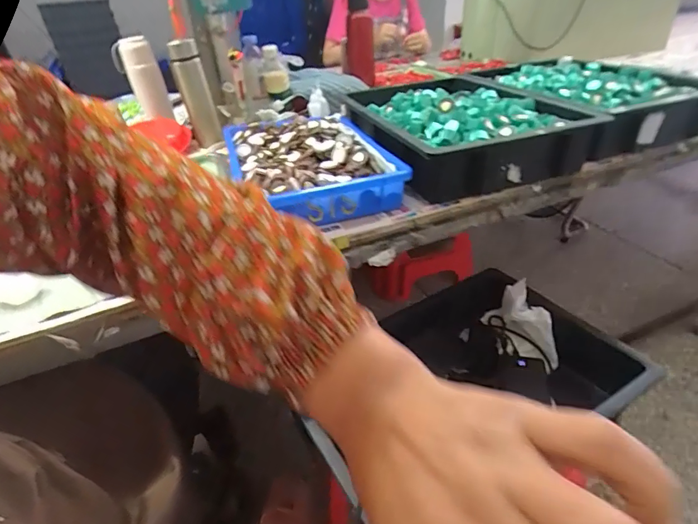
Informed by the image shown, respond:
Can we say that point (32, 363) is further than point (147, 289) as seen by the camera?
Yes

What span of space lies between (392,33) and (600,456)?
1.854 metres

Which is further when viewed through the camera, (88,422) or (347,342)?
(88,422)

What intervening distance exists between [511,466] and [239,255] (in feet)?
0.506

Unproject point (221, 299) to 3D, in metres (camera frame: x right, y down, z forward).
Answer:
(-0.064, 0.019, 0.212)

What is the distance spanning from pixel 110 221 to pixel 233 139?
2.125 feet

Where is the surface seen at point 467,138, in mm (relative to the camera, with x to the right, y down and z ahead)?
(185, -193, 664)

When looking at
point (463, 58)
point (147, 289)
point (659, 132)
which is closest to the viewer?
point (147, 289)

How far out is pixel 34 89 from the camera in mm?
233

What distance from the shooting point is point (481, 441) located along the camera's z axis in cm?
15.9

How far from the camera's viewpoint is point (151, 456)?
51.8cm

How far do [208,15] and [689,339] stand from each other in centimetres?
172.4

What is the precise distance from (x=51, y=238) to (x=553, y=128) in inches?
25.35

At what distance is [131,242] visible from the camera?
0.756ft

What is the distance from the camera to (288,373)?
21.4cm

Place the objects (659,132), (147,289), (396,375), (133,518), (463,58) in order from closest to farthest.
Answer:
(396,375)
(147,289)
(133,518)
(659,132)
(463,58)

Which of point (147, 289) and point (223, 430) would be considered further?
point (223, 430)

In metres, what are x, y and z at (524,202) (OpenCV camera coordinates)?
(0.300, -0.102, 0.723)

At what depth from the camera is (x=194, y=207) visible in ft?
0.775

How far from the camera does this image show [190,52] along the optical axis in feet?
2.760

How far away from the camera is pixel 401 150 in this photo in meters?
0.685

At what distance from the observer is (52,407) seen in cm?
51.5

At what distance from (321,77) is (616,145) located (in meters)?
0.725
